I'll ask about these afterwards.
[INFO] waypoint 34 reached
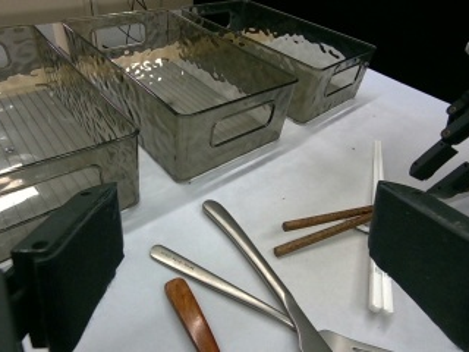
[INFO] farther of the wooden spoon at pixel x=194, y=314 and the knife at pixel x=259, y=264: the knife
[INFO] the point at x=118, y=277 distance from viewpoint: 225 millimetres
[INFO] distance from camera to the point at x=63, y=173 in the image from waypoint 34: 207 millimetres
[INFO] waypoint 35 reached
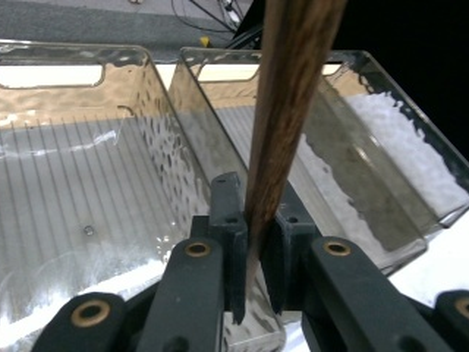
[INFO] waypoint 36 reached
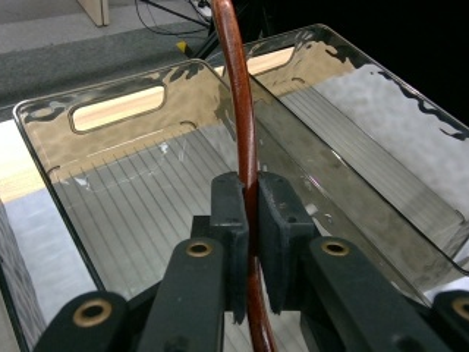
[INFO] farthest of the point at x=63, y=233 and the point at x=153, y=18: the point at x=153, y=18
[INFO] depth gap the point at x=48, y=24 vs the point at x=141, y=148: 1101 millimetres
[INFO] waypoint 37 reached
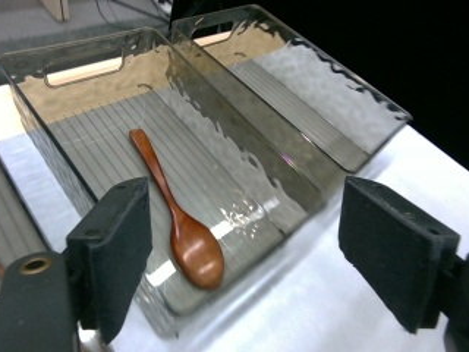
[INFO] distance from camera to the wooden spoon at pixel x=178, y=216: 285 millimetres
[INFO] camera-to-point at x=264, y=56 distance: 478 millimetres
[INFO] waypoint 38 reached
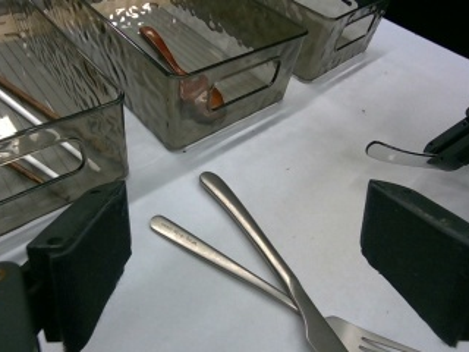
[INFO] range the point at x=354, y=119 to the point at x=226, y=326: 256 millimetres
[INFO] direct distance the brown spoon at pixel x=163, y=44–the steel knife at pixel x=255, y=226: 247 millimetres
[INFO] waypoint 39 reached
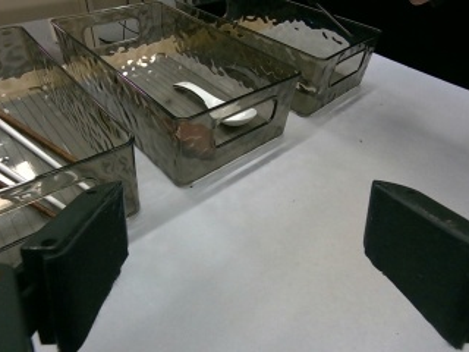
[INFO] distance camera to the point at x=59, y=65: 288 millimetres
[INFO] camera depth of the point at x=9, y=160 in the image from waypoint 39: 292 millimetres
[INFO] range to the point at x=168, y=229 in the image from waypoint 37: 286 millimetres
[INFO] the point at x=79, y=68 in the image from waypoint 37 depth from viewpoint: 313 millimetres
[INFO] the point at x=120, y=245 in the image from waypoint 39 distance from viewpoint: 90 millimetres
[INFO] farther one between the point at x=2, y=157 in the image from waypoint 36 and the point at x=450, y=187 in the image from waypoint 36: the point at x=450, y=187 in the image from waypoint 36
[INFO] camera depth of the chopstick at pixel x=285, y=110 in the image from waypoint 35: 53 millimetres
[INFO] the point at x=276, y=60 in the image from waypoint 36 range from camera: 367 millimetres
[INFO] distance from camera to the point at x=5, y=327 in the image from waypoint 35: 192 millimetres
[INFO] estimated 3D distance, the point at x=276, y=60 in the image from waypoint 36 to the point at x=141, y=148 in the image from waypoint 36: 186 millimetres
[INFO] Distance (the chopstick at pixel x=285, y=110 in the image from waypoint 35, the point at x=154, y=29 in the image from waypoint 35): 1633 millimetres
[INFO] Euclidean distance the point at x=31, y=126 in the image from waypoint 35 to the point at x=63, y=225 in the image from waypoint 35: 98 millimetres
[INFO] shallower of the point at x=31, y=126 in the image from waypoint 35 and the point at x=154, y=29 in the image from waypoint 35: the point at x=31, y=126 in the image from waypoint 35
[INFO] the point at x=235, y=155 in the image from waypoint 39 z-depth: 323 millimetres
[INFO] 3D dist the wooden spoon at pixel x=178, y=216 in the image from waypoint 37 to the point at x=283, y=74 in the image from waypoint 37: 286 millimetres
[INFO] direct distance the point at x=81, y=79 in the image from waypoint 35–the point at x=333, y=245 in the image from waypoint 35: 276 millimetres
